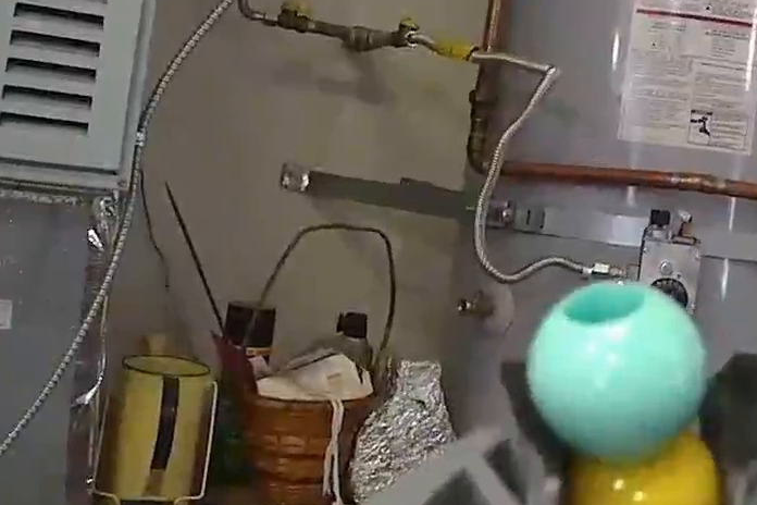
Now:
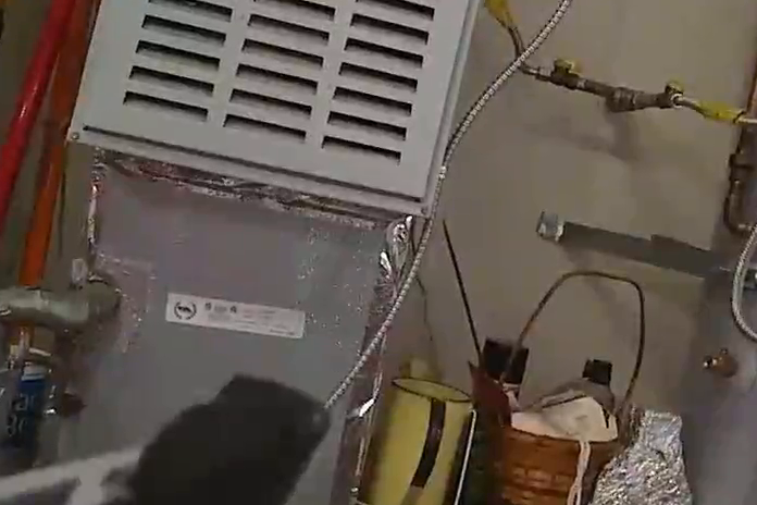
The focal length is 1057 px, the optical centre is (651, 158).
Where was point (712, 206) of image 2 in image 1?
[461, 144]
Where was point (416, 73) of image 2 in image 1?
[97, 35]
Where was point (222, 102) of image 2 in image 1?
out of view
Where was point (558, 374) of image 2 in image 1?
[309, 332]
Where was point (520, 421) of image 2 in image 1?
[267, 387]
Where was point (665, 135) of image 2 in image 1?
[408, 73]
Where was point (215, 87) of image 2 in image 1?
out of view
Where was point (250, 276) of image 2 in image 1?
out of view
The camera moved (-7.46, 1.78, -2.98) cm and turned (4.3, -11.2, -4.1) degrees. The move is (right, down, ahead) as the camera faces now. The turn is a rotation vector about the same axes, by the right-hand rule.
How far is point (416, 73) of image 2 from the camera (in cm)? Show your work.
Same point in image 1: (97, 35)
Lens distortion: too large to triangulate
Estimated depth ≈ 106.7 cm
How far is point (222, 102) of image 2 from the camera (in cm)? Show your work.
Same point in image 1: out of view, so can't triangulate
Estimated depth ≈ 100.8 cm
